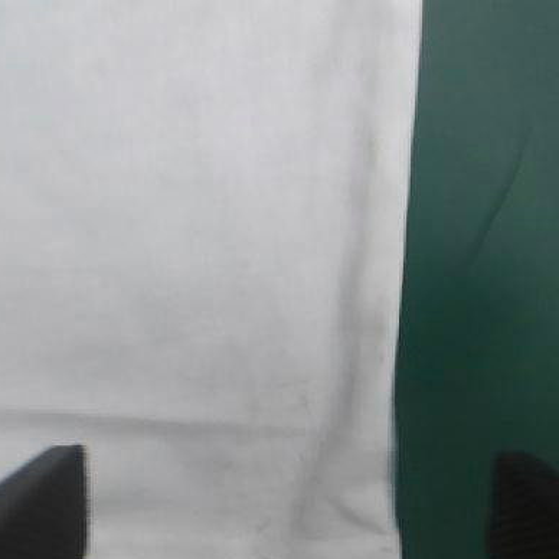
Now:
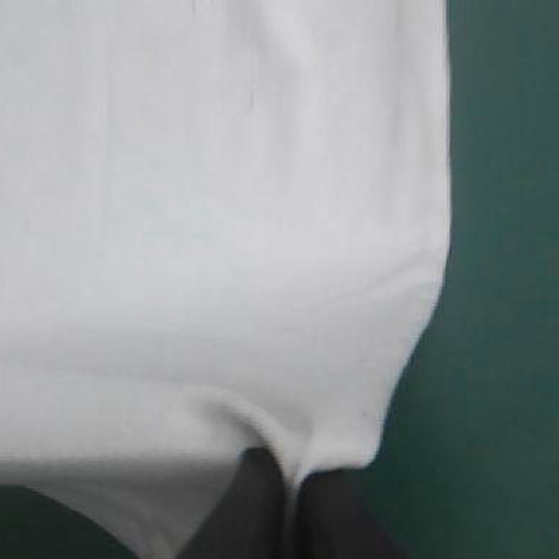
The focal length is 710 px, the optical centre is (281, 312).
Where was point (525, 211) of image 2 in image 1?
out of view
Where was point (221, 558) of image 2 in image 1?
on the gripper
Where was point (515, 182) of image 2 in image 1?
out of view
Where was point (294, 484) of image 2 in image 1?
on the gripper
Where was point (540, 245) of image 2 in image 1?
out of view
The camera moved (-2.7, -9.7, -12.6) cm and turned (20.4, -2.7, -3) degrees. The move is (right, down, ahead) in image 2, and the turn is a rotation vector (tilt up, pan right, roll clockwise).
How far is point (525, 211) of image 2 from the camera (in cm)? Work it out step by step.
Match in image 1: out of view, so can't triangulate
Estimated depth ≈ 31.0 cm
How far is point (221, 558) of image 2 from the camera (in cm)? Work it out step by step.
Match in image 1: it moves with the camera, so can't triangulate
Estimated depth ≈ 8.3 cm
